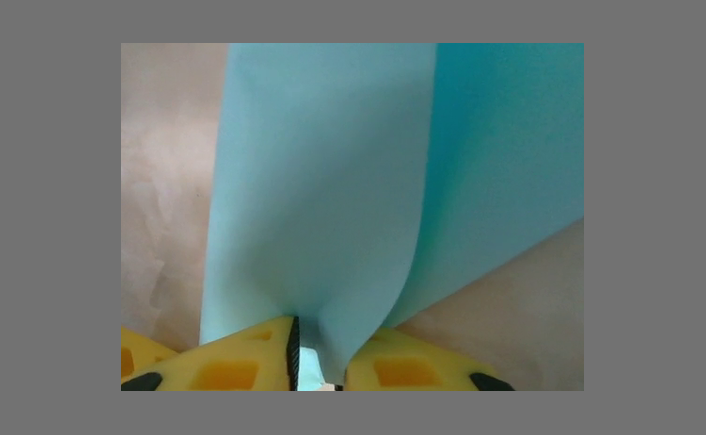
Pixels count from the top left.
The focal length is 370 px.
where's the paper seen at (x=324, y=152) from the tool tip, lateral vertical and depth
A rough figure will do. Right by 0 cm, up by 5 cm and forward by 0 cm
